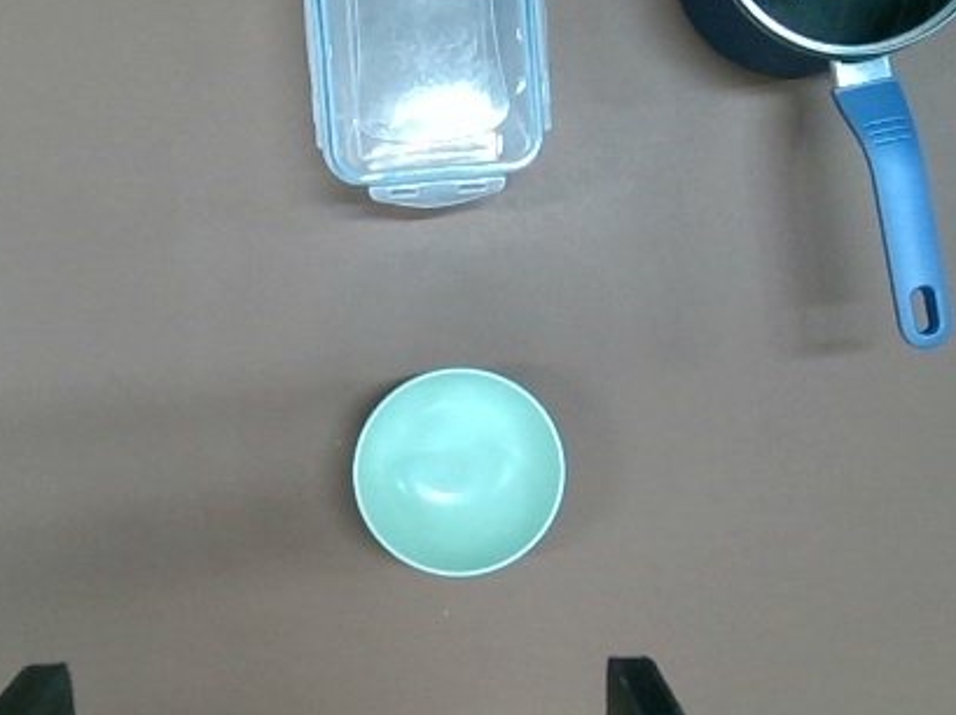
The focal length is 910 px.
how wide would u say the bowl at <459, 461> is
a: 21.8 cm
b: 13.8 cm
b
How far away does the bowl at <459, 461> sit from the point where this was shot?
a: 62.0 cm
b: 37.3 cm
a
